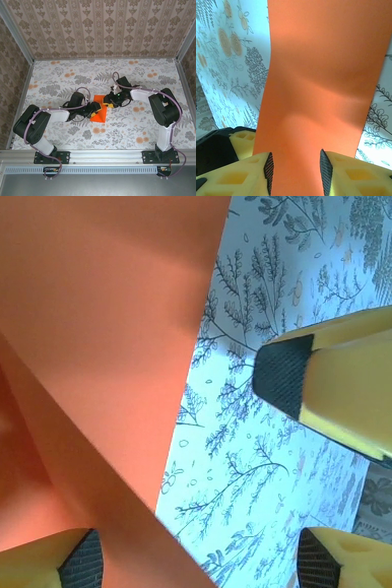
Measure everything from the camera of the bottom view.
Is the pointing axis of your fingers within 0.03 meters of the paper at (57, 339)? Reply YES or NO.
NO
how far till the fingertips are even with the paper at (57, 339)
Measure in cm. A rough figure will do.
3 centimeters ahead.
